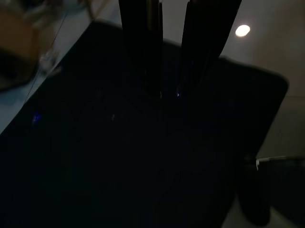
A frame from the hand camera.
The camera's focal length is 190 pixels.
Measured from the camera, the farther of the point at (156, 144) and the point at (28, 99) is the point at (28, 99).
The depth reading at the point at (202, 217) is 0.52 metres.
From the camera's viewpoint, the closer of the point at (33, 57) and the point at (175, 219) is the point at (175, 219).
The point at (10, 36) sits 0.85 metres from the camera.
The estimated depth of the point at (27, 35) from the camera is 0.91 metres.
